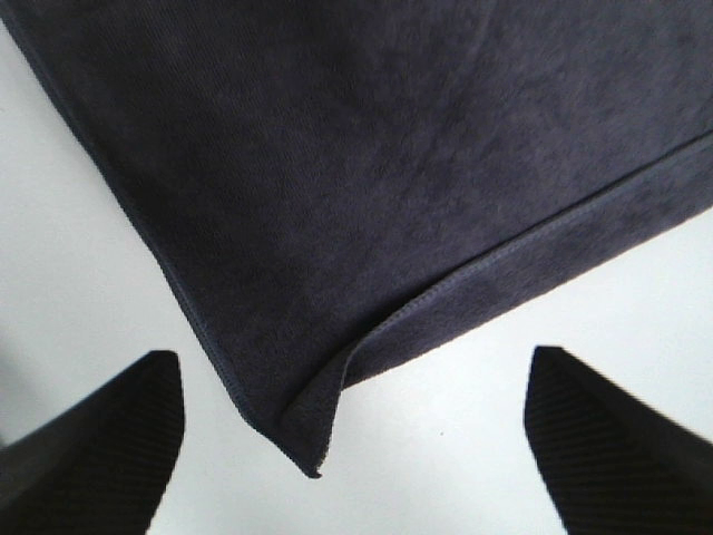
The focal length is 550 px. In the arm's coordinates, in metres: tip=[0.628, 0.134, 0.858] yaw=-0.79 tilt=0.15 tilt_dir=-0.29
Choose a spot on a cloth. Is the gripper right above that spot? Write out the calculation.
Cloth: pixel (368, 201)
Spot straight below the gripper: (313, 235)
Error right in the image ≈ 0.023 m
Error up in the image ≈ 0.015 m
Image right, in the arm's axes = (cos(yaw), sin(yaw)) = (cos(-0.79), sin(-0.79)) = (0.704, -0.710)
Image up, in the arm's axes = (-sin(yaw), cos(yaw)) = (0.710, 0.704)
Move = error right × image right + error up × image up = 0.023 × (0.704, -0.710) + 0.015 × (0.710, 0.704) = (0.027, -0.006) m
Target = tip + move = (0.628, 0.134) + (0.027, -0.006) = (0.655, 0.128) m
Length of the move = √(0.027² + (-0.006)²) = 0.028 m
Lined up (within 0.02 m)? 0.028 ≥ 0.02, so no
